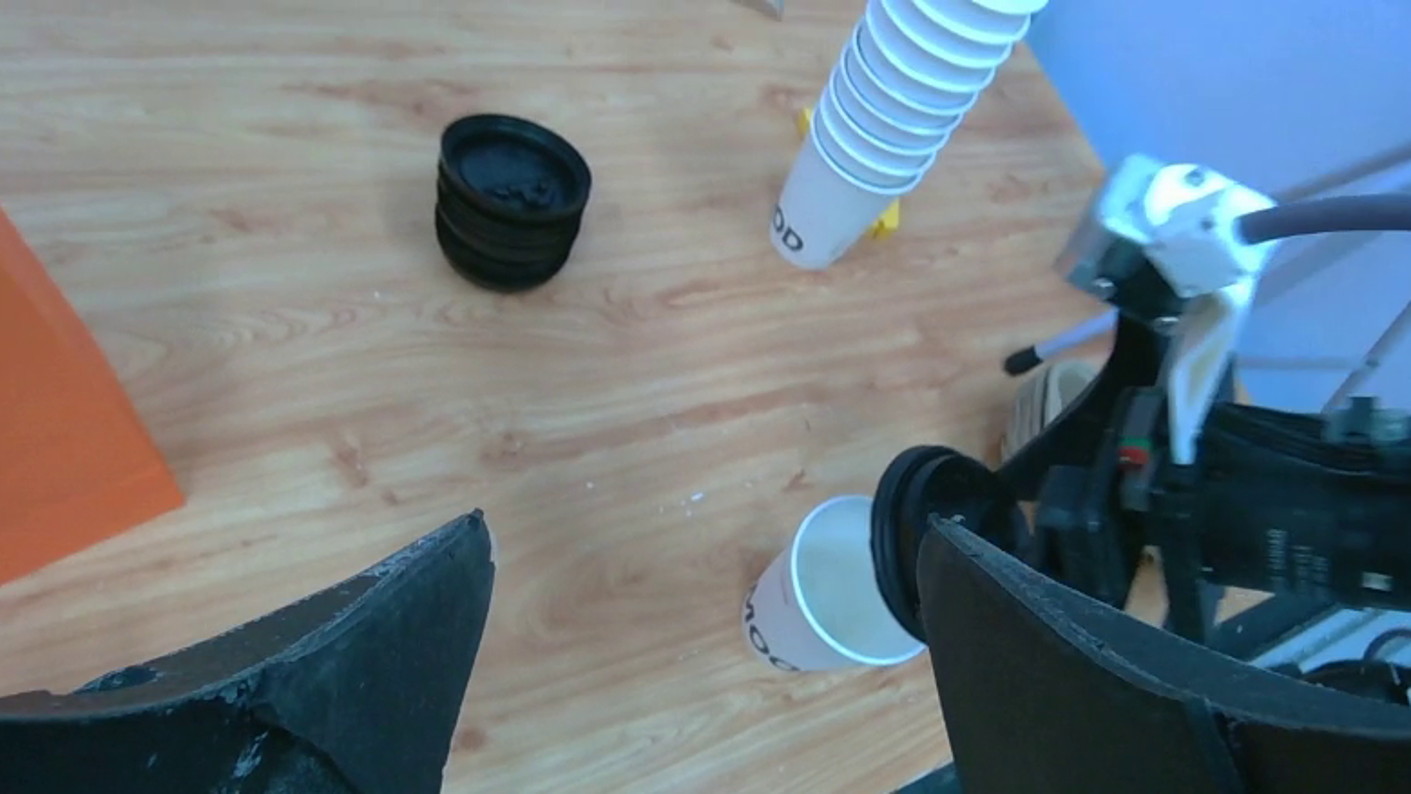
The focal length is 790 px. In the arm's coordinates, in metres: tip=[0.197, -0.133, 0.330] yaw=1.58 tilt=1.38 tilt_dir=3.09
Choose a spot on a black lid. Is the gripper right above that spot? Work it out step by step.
Black lid: pixel (939, 484)
Spot straight below the gripper: (522, 738)
Offset right in the image ≈ 0.144 m
Offset up in the image ≈ 0.085 m
Image right, in the arm's axes = (cos(yaw), sin(yaw)) = (cos(1.58), sin(1.58)) = (-0.009, 1.000)
Image up, in the arm's axes = (-sin(yaw), cos(yaw)) = (-1.000, -0.009)
Move = offset right × image right + offset up × image up = 0.144 × (-0.009, 1.000) + 0.085 × (-1.000, -0.009) = (-0.086, 0.143) m
Goal = tip + move = (0.197, -0.133) + (-0.086, 0.143) = (0.111, 0.010) m
Length of the move = √((-0.086)² + 0.143²) = 0.167 m
Lined up (within 0.02 m)? 0.167 ≥ 0.02, so no
